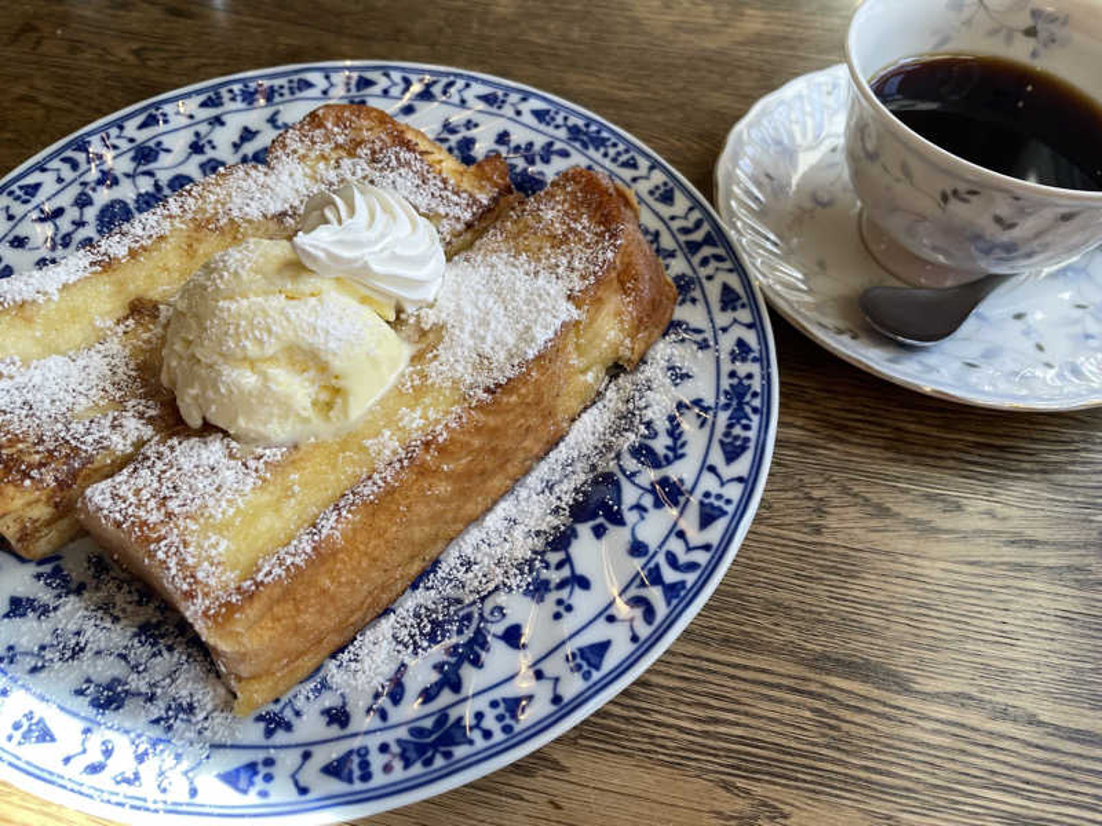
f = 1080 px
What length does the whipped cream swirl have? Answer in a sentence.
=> Physically, the whipped cream swirl is about 4.0 cm in length.
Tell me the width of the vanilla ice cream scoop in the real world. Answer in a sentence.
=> The width across the vanilla ice cream scoop works out to 5.8 cm.
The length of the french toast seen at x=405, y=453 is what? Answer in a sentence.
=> The length of the french toast seen at x=405, y=453 is about 14.6 cm.
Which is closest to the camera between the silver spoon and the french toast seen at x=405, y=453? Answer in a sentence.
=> Measured from the camera, the closer of the silver spoon and the french toast seen at x=405, y=453 is the french toast.
